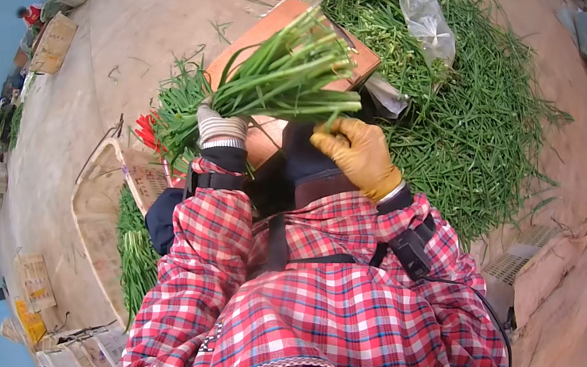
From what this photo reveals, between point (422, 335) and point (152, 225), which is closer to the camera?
point (422, 335)

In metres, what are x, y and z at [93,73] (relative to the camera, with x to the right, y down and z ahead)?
(-1.279, -0.710, 1.058)

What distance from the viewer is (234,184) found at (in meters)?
0.333

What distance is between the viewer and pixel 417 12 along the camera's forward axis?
0.565 meters

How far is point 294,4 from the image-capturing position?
0.596m

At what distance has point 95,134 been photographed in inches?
42.15

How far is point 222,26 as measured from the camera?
3.072 ft

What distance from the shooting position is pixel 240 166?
345 mm

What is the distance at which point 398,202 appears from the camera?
0.303 metres

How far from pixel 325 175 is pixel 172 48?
106.3 cm

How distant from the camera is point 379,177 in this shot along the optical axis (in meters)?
0.294

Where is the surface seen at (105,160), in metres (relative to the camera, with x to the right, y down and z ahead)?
(-0.678, -0.078, 0.686)

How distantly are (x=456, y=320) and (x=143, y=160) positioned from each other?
3.075 ft

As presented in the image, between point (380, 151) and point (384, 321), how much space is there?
0.204 meters

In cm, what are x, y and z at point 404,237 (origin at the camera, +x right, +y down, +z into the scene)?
(13.3, 6.5, 26.6)

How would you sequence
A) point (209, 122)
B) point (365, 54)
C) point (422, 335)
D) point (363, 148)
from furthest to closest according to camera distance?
point (365, 54), point (209, 122), point (363, 148), point (422, 335)

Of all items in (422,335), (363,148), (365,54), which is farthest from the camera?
(365,54)

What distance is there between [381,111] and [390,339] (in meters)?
0.696

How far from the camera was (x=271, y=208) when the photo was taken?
2.771 ft

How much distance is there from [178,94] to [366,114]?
58.5 cm

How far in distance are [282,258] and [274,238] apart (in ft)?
0.144

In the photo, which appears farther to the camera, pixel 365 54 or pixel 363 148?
pixel 365 54
